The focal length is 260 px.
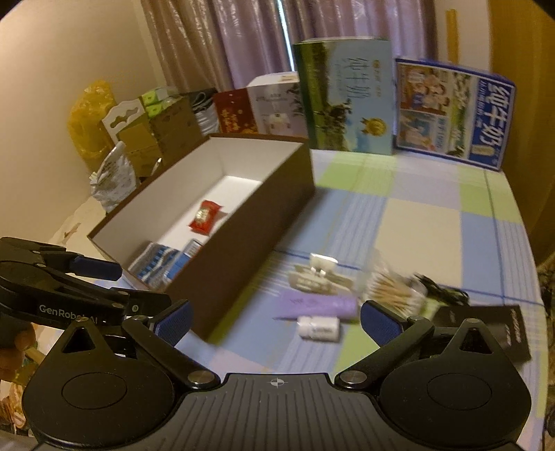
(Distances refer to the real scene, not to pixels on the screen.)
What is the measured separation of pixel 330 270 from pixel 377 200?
20.7cm

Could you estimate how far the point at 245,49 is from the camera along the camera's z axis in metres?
1.257

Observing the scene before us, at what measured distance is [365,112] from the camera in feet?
1.600

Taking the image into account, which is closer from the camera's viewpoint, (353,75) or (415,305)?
(415,305)

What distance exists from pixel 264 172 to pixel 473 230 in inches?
16.51

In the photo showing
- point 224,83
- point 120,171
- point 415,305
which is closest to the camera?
point 415,305

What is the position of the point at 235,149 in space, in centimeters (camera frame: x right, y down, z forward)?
(-8.9, -19.2, 52.2)

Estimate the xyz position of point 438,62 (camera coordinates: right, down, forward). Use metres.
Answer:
(0.343, -0.378, 0.374)

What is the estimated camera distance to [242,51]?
1.272 meters

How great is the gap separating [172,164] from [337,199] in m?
0.328

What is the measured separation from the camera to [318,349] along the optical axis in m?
0.288

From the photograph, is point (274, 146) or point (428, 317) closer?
point (428, 317)

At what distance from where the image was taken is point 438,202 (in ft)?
1.350

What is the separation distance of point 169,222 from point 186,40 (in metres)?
1.614

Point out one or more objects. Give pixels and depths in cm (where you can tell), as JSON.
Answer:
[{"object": "white clip", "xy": [322, 271], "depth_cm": 31.9}, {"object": "black carton", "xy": [510, 325]}, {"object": "small white bottle", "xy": [319, 328], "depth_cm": 28.4}, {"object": "checked cloth", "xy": [423, 225], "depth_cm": 38.4}, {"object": "purple tube", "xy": [319, 307], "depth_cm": 30.8}]

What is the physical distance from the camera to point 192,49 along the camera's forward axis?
1359 millimetres

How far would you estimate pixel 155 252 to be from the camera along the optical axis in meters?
0.425

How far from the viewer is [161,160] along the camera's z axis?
1148 millimetres
